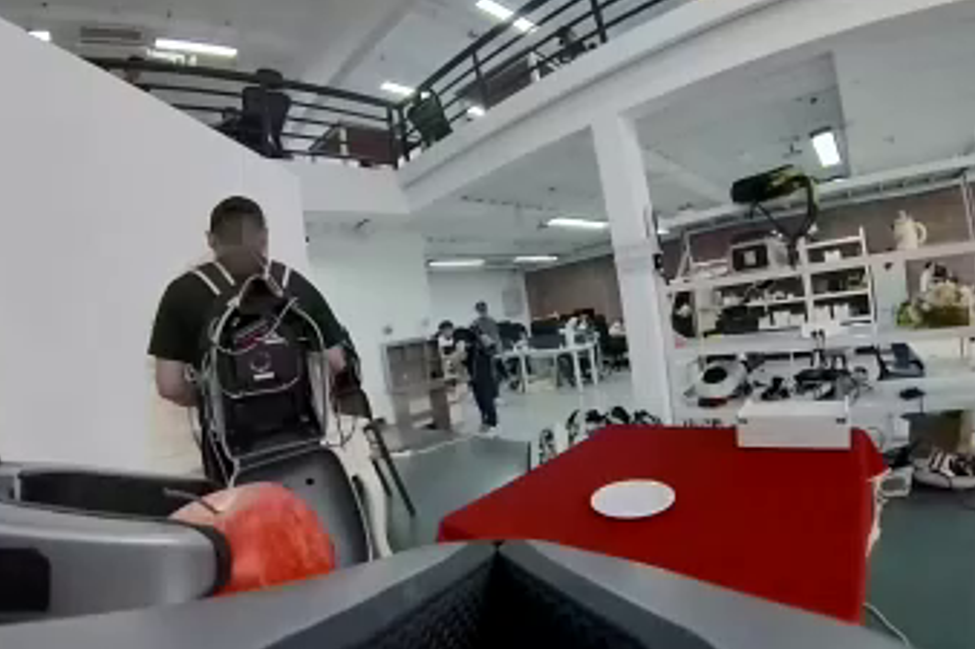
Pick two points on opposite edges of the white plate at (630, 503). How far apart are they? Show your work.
Real size ≈ 15.7 cm
Edges: (589, 500), (673, 500)
Apparent size = 673 - 589 = 84 px
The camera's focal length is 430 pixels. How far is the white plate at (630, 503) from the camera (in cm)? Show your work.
Distance from the camera = focal length × real size / apparent size = 430 × 15.7 / 84 = 80.4 cm
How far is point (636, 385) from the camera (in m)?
2.920
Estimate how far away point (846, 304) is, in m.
6.056
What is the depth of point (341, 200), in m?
3.790
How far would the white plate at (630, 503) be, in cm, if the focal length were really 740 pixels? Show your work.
Distance from the camera = focal length × real size / apparent size = 740 × 15.7 / 84 = 138.3 cm
